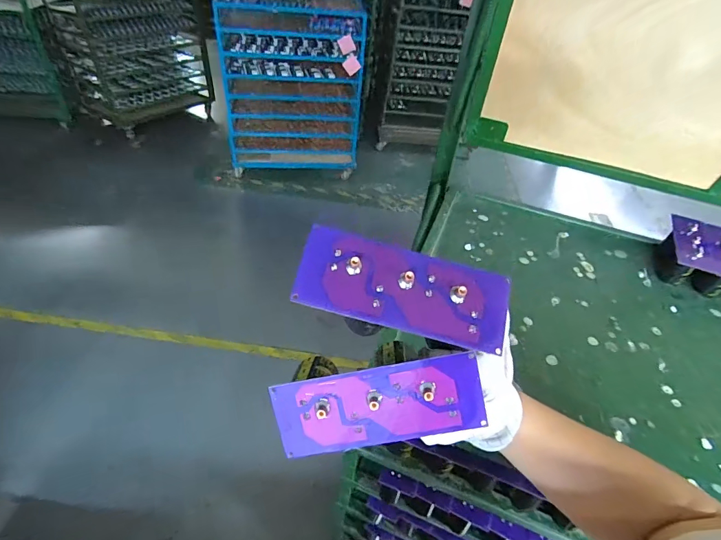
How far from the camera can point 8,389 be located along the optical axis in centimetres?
158.1

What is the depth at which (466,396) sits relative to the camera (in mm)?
256

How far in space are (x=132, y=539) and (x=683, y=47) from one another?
1.794 metres

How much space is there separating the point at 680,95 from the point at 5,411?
224.9 centimetres

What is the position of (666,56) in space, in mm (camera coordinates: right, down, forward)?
(450, -314, 578)

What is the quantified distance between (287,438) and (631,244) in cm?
76.4

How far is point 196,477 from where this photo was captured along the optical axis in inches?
56.56

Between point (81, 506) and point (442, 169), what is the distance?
155.0 centimetres

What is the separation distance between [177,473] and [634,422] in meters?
1.518

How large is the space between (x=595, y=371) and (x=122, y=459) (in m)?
1.660

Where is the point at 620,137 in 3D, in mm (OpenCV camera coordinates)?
(449, -229, 681)

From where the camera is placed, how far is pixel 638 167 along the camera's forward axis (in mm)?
704

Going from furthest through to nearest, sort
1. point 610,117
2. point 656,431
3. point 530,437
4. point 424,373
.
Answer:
point 610,117
point 656,431
point 530,437
point 424,373

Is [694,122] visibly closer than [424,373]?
No

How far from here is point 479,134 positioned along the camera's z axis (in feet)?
2.444

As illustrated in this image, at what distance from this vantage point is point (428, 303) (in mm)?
255

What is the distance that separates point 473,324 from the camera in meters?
0.254

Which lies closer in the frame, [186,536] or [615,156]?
[615,156]

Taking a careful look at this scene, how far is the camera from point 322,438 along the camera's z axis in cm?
26.8

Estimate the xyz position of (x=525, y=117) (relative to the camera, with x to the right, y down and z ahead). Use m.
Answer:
(0.292, -0.271, 0.696)

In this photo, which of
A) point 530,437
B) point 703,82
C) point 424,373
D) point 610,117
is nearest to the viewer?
point 424,373

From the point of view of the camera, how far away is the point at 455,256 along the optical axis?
68.9 centimetres
